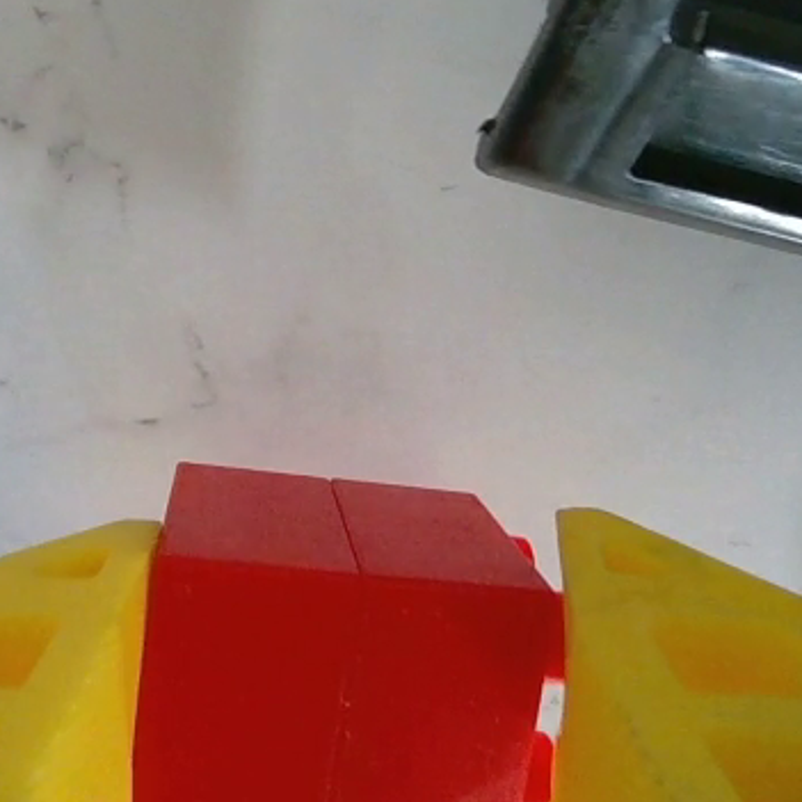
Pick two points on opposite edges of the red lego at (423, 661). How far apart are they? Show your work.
Actual span ~ 1.8 cm
Edge pixels: (355, 660), (549, 663)
Span in the image = sqrt((549 - 355)**2 + (663 - 660)**2) = 194 px
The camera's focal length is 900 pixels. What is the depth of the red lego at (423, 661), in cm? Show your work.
Distance = focal length * actual span / span in the image = 900 * 1.8 / 194 = 8.4 cm
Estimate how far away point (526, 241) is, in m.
0.14
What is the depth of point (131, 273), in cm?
13.0
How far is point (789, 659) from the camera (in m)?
0.07
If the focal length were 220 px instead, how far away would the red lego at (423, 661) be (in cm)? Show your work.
Distance = focal length * actual span / span in the image = 220 * 1.8 / 194 = 2.0 cm
